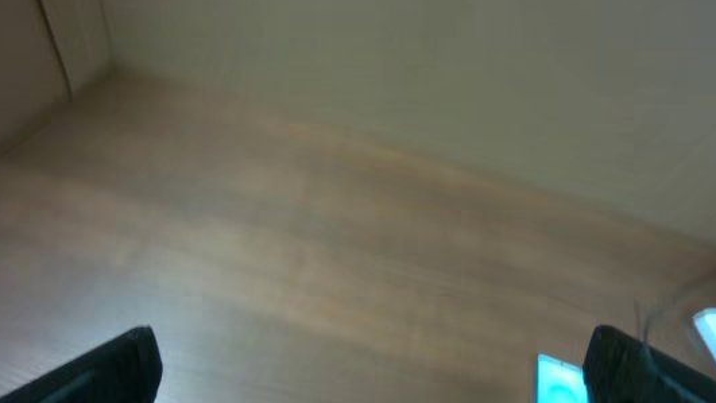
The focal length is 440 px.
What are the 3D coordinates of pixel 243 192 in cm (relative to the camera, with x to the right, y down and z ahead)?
(-17.4, -1.5, 67.3)

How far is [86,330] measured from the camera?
1.635 feet

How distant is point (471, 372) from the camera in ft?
1.79

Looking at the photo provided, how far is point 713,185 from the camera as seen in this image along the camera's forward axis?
0.71 m

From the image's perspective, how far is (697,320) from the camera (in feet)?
2.17

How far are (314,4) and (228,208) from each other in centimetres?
33.1

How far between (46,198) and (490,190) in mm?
681

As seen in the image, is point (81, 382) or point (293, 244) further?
point (293, 244)

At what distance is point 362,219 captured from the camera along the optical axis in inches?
26.78

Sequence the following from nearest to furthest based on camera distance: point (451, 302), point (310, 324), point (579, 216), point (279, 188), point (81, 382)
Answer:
point (81, 382)
point (310, 324)
point (451, 302)
point (279, 188)
point (579, 216)

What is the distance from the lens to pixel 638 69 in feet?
1.99

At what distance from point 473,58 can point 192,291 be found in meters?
0.52

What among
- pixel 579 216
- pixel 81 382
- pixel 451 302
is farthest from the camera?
pixel 579 216

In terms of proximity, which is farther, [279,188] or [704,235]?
[704,235]

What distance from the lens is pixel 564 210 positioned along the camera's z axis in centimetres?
77.6

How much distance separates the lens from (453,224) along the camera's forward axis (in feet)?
2.32

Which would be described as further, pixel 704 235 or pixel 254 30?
pixel 704 235

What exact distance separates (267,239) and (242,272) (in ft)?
0.21

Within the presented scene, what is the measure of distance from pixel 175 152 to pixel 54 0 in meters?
0.28

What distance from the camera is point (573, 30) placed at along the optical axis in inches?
23.27

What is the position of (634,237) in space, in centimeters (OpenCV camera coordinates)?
(49.9, 6.6, 76.4)

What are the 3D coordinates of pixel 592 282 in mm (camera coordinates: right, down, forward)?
(373, 129, 678)

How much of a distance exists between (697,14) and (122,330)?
0.81 metres
